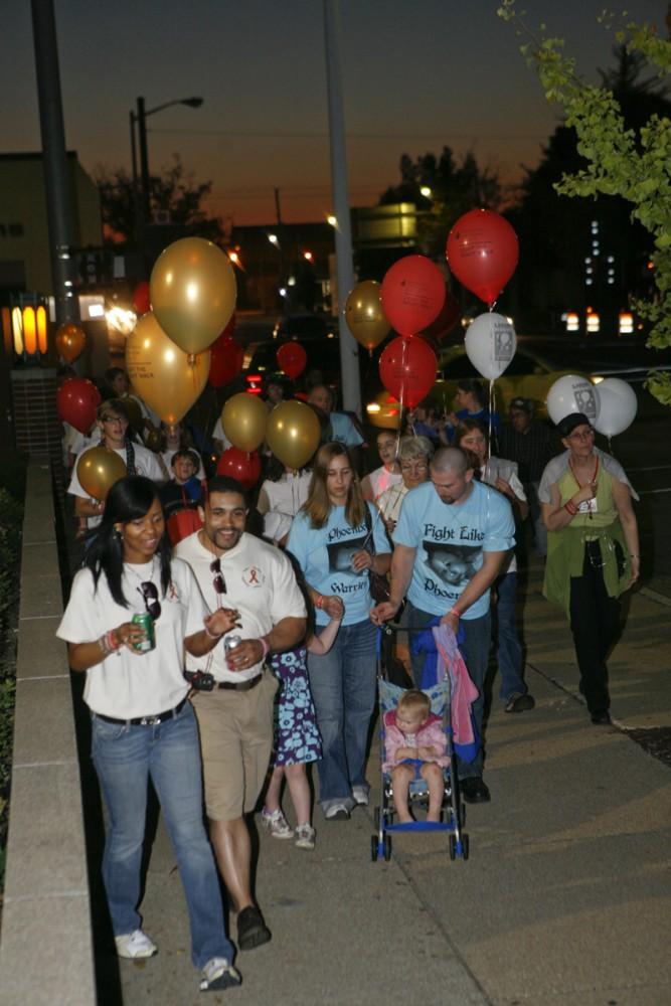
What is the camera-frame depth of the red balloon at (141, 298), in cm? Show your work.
Edges: (141, 282), (142, 315)
Physical size across the view ≈ 35.8 cm
Size in the image = √((142 - 141)² + (315 - 282)²) = 33 px
Focal length ≈ 1300 px
Depth = focal length · physical size / size in the image = 1300 · 35.8 / 33 = 1410.3 cm
